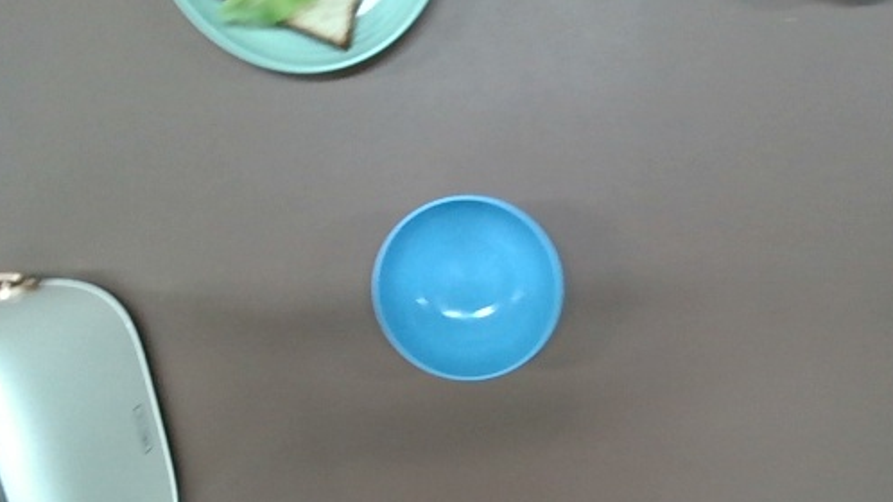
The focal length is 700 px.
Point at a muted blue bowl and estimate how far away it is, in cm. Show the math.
Pixel: (468, 287)
Edge pixels: (372, 288), (563, 288)
Span in the image = 563 − 372 = 191 px
True span ≈ 13.6 cm
Distance = focal length × true span / span in the image = 700 × 13.6 / 191 = 49.8 cm
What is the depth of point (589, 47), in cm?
49.9
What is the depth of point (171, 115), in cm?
50.3
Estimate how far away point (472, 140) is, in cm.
51.5
